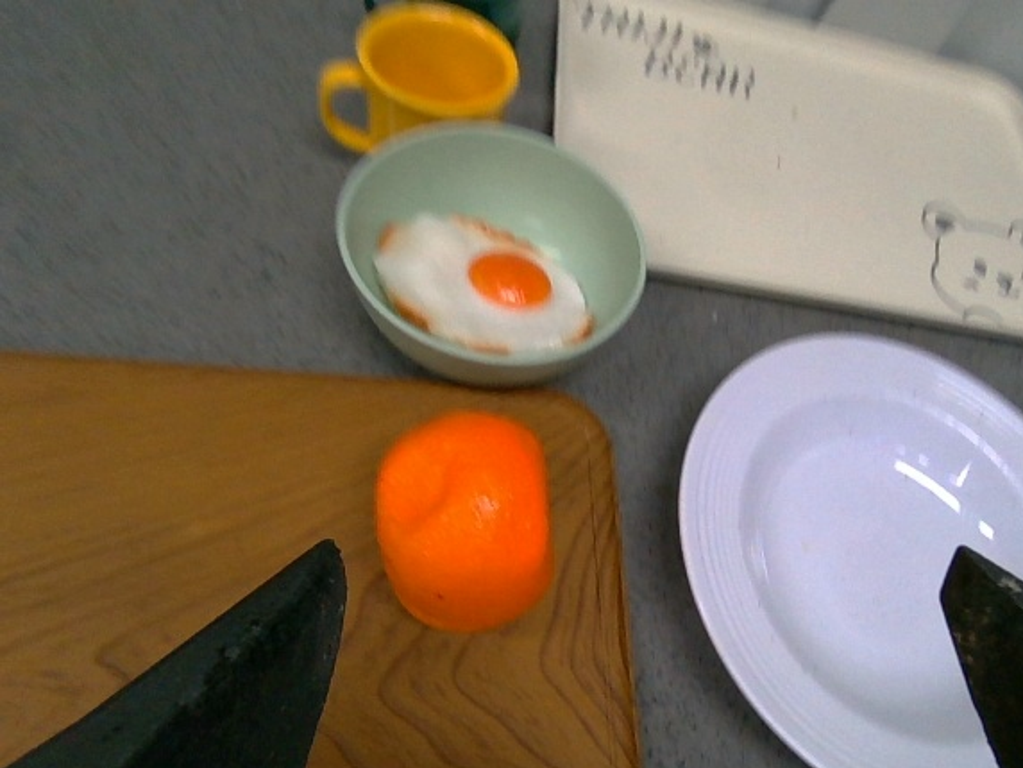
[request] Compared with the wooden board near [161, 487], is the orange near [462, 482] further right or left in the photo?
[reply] Right
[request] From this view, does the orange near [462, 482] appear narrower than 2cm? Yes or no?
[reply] No
